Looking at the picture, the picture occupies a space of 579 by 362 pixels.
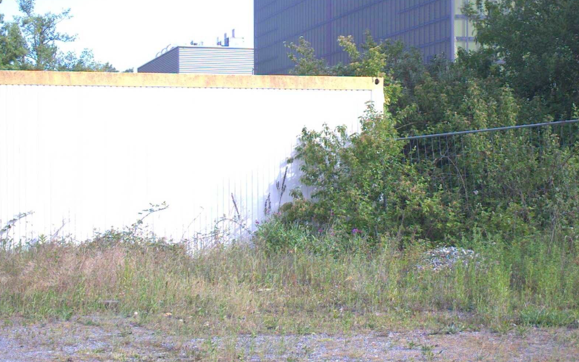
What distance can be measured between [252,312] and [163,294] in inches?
85.5

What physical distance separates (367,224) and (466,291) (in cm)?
432

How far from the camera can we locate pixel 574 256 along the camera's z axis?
14.6m

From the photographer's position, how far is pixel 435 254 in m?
16.1

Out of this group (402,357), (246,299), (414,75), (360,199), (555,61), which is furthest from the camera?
(414,75)

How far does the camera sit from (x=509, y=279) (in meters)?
12.8

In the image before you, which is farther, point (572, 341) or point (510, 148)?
point (510, 148)

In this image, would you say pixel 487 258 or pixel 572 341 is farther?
pixel 487 258

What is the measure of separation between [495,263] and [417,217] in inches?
83.2

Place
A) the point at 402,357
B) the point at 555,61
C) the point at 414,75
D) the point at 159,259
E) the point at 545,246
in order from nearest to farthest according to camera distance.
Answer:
1. the point at 402,357
2. the point at 545,246
3. the point at 159,259
4. the point at 555,61
5. the point at 414,75

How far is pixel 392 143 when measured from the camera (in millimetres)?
17512

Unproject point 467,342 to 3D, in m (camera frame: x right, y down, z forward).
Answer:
(1.50, 1.35, 10.64)

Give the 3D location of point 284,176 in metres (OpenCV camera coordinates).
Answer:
(-0.06, -0.07, 17.93)

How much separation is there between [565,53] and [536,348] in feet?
33.9

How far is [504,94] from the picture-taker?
19743 millimetres

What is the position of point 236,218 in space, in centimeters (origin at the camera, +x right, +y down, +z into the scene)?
(-75, 53, 1773)

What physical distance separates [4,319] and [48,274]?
1.69 m

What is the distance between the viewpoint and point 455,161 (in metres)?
19.4

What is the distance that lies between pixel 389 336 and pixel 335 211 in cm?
658

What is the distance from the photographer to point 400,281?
44.2ft

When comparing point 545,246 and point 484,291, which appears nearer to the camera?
point 484,291

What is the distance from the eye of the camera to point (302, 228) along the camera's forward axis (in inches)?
704

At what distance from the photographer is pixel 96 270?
13999mm
